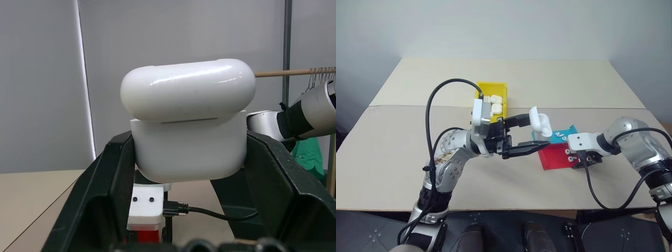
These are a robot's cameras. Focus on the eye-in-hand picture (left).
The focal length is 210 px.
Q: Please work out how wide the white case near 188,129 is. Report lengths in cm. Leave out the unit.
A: 4.9
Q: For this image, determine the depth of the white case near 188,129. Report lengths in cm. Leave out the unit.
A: 8.7
